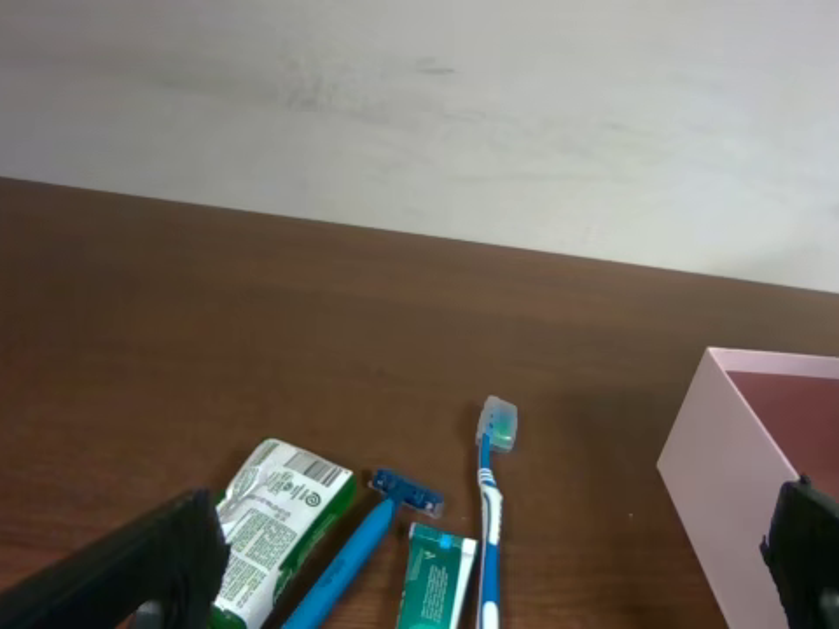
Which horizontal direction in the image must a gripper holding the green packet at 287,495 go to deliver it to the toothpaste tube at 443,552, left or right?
Right.
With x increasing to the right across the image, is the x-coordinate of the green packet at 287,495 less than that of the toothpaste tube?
Yes.
